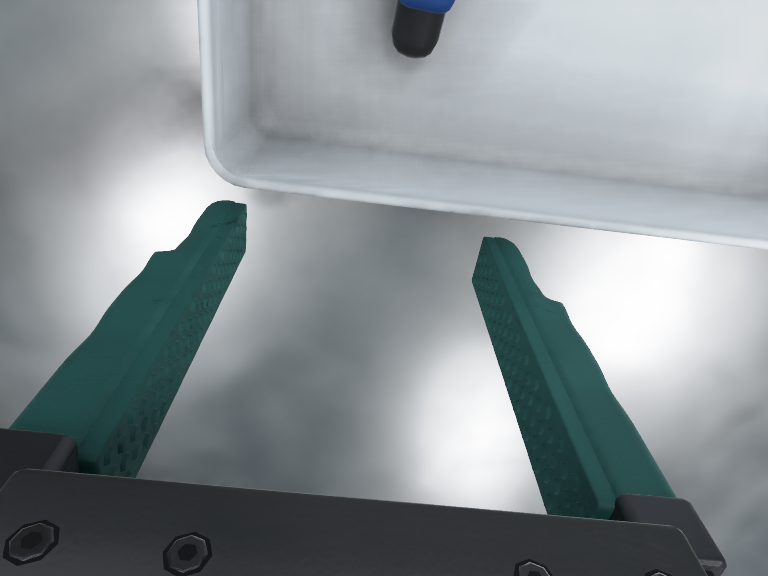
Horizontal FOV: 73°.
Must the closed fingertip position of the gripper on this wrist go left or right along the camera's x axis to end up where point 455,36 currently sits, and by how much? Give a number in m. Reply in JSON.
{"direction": "right", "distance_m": 0.028}

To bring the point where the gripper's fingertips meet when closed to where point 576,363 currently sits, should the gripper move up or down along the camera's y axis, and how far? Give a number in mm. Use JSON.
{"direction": "down", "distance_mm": 30}

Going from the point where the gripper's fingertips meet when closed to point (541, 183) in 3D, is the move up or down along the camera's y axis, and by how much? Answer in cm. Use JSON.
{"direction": "up", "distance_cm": 1.8}

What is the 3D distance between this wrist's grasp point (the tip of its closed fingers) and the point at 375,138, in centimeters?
3.7

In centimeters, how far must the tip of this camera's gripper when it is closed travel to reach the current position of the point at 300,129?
4.4

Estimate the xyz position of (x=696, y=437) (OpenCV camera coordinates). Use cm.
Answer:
(15.1, 7.2, 25.1)

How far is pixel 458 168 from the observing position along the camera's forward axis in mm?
166

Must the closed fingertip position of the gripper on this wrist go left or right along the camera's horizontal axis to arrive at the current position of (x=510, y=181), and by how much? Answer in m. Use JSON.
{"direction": "right", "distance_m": 0.046}

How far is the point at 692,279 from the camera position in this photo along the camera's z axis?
207 millimetres

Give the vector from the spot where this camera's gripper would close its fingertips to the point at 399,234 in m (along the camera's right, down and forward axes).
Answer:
(0.012, -0.006, 0.029)

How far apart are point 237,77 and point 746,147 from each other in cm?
16.8

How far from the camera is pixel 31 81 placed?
0.168 m

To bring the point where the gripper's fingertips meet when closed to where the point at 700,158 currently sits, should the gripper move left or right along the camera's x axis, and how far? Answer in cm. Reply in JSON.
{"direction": "right", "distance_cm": 11.6}

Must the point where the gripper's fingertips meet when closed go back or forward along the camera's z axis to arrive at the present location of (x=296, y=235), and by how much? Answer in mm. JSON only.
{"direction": "forward", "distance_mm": 29}

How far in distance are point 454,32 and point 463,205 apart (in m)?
0.060

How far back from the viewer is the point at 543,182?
0.539 ft

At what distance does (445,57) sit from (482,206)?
5.6cm

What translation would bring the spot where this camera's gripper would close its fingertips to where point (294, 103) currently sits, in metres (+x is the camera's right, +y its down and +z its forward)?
(-0.023, -0.046, 0.002)

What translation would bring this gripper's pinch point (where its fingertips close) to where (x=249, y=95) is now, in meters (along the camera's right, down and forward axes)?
(-0.035, -0.045, -0.006)

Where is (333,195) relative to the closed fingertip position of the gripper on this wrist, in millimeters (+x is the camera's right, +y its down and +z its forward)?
(-7, -10, -31)
